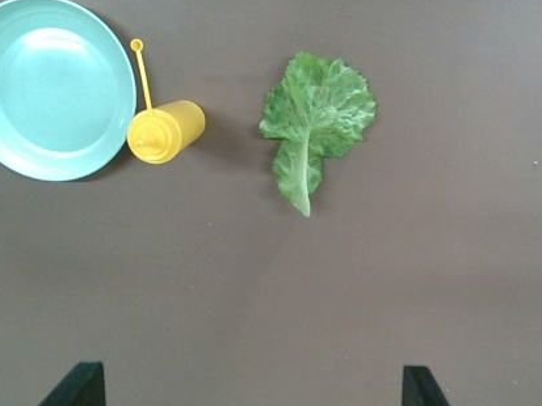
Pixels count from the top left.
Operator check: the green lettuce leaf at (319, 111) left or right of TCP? right
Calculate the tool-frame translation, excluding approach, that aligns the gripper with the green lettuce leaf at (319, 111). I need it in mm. right: 44 and up: 102
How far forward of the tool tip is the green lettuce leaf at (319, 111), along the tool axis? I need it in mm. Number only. 402
